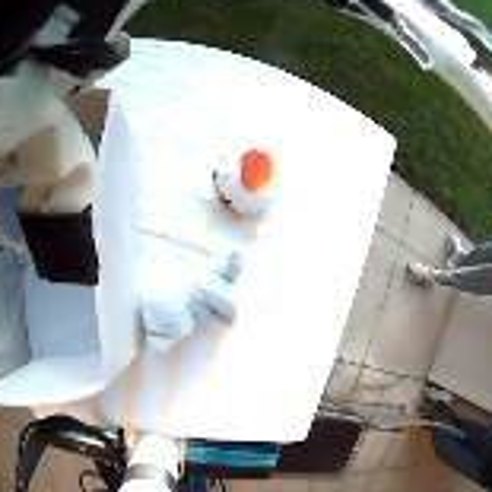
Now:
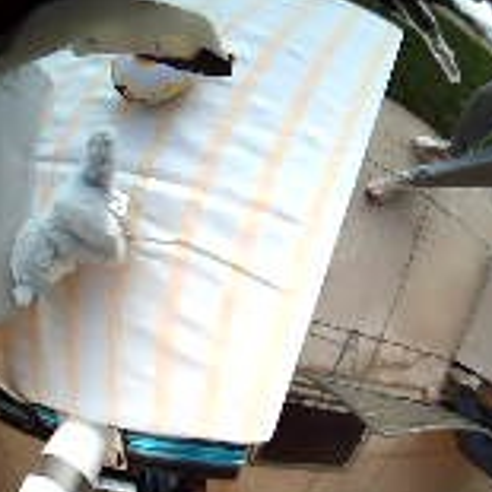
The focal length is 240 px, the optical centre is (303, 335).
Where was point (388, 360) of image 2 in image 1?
[369, 382]
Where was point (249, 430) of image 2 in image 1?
[292, 430]
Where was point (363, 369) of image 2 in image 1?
[348, 391]
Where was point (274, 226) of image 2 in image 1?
[315, 301]
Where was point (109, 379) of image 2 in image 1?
[200, 399]
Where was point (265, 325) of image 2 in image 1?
[307, 360]
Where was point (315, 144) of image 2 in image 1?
[338, 249]
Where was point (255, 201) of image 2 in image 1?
[305, 286]
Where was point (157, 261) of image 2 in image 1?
[246, 322]
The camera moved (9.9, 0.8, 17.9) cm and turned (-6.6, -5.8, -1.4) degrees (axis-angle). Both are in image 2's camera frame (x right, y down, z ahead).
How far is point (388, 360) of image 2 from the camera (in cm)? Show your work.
Same point in image 1: (369, 382)
Lens distortion: small
Without the rotation = (369, 382) rotated by (6.6, 5.8, 1.4) degrees = (394, 357)
Disparity in x = 394 - 388 = 6 px, too small to triangulate
Estimated depth: about 129.5 cm
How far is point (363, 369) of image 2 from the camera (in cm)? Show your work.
Same point in image 1: (348, 391)
Lens distortion: small
Without the rotation = (348, 391) rotated by (6.6, 5.8, 1.4) degrees = (371, 365)
Disparity in x = 371 - 363 = 8 px, too small to triangulate
Estimated depth: about 126.3 cm
